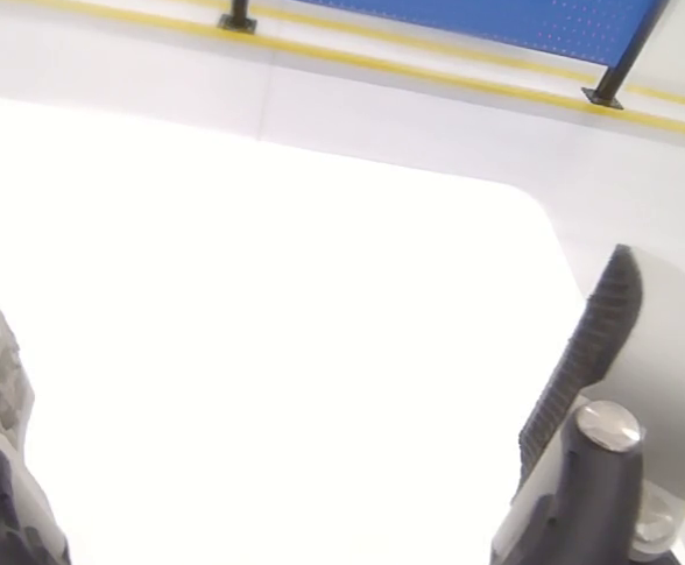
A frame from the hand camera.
the point at (43, 82) vs the point at (371, 493) nearer = point at (371, 493)
depth difference (the point at (295, 4) farther than the point at (269, 452)) (feet) = 6
measured depth of the point at (166, 13) (feet) = 7
the point at (492, 128) distance to camera (feet) = 6
dist the point at (43, 82) to the point at (295, 4) (feet) = 3
